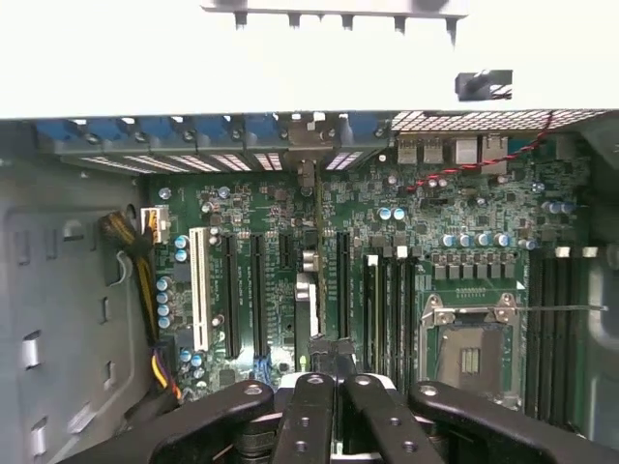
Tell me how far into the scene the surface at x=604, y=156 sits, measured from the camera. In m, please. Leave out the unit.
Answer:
0.227
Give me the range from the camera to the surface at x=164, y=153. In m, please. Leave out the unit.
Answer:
0.168
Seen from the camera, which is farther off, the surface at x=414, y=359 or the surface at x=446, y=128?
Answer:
surface at x=414, y=359
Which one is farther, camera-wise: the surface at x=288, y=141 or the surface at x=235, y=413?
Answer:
surface at x=288, y=141
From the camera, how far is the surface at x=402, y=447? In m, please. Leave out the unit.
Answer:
0.075
